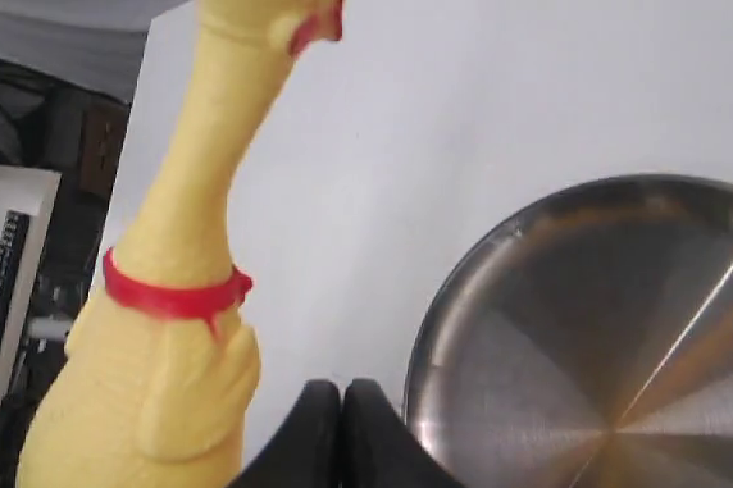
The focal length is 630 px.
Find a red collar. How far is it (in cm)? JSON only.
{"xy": [165, 304], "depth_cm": 25.9}
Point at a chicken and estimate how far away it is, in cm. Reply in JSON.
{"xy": [136, 434], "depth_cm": 27.4}
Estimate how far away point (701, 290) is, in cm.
30.4
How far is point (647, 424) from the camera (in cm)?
31.4
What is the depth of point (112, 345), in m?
0.271
